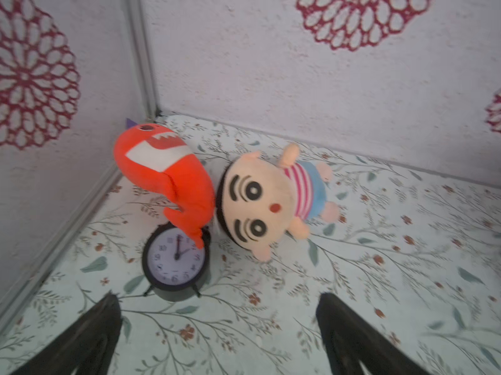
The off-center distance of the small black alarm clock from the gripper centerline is 6.1 cm left.
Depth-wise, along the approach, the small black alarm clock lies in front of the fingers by 12.7 cm.
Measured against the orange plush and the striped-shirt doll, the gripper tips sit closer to the striped-shirt doll.
